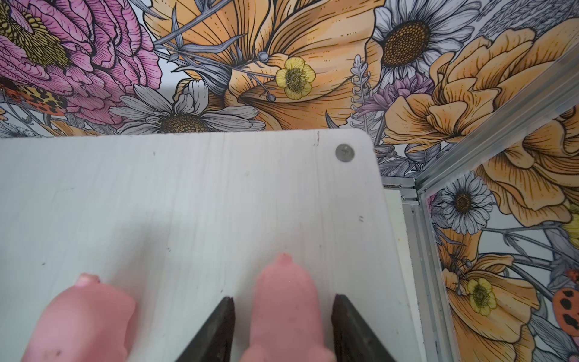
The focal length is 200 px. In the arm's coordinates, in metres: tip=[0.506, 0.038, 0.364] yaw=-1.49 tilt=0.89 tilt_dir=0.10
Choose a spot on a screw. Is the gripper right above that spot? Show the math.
Screw: pixel (344, 151)
Where the gripper would land: (281, 307)
Offset right in the image ≈ 0.042 m
Offset up in the image ≈ 0.085 m
Image right, in the arm's axes = (cos(yaw), sin(yaw)) = (cos(-1.49), sin(-1.49)) = (0.081, -0.997)
Image up, in the arm's axes = (-sin(yaw), cos(yaw)) = (0.997, 0.081)
Move = offset right × image right + offset up × image up = 0.042 × (0.081, -0.997) + 0.085 × (0.997, 0.081) = (0.088, -0.035) m
Target = tip + move = (0.506, 0.038) + (0.088, -0.035) = (0.594, 0.003) m
Length of the move = √(0.088² + (-0.035)²) = 0.095 m
Lined up (within 0.02 m)? 0.095 ≥ 0.02, so no
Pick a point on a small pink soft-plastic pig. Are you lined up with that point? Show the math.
Small pink soft-plastic pig: pixel (81, 326)
Where the gripper would land: (281, 307)
Offset right in the image ≈ -0.078 m
Offset up in the image ≈ -0.004 m
Image right, in the arm's axes = (cos(yaw), sin(yaw)) = (cos(-1.49), sin(-1.49)) = (0.081, -0.997)
Image up, in the arm's axes = (-sin(yaw), cos(yaw)) = (0.997, 0.081)
Move = offset right × image right + offset up × image up = -0.078 × (0.081, -0.997) + (-0.004) × (0.997, 0.081) = (-0.010, 0.077) m
Target = tip + move = (0.506, 0.038) + (-0.010, 0.077) = (0.496, 0.115) m
Length of the move = √((-0.010)² + 0.077²) = 0.078 m
Lined up (within 0.02 m)? 0.078 ≥ 0.02, so no
